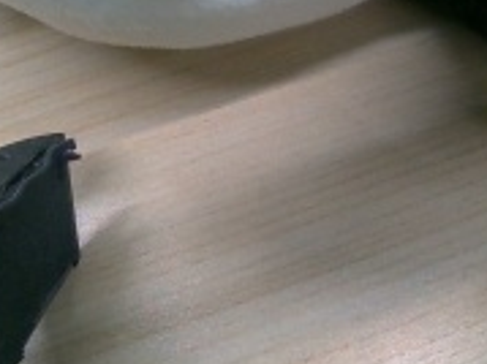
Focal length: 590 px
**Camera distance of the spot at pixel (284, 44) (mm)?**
About 120 mm from the camera.

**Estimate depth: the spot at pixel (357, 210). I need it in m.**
It's 0.106 m away.

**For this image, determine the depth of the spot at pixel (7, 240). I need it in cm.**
Depth: 7.5 cm.

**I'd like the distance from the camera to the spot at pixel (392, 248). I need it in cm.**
About 10.3 cm from the camera.

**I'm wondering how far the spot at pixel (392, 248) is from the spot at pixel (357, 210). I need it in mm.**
They're about 9 mm apart.

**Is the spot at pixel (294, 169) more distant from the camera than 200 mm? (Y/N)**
N

